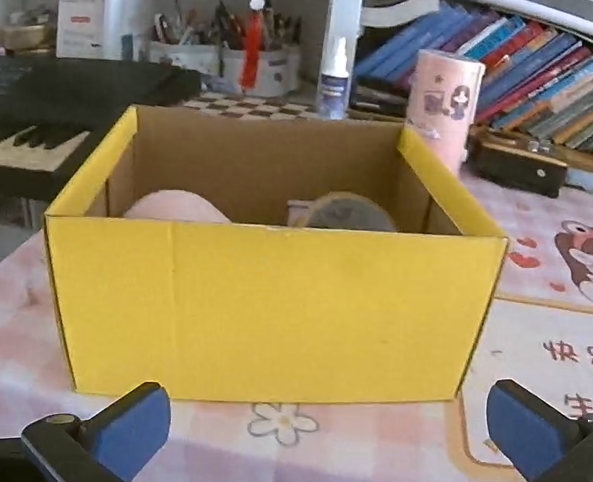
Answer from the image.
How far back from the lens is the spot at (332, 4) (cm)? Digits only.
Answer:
71.7
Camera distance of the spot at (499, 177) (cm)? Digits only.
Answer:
70.7
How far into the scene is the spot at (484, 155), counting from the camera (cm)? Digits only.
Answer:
69.9
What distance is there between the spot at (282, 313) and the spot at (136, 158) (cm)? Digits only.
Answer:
23.9
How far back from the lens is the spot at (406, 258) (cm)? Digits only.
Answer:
26.8
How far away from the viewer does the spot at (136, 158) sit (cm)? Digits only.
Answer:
44.7
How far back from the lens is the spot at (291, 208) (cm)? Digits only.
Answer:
46.2
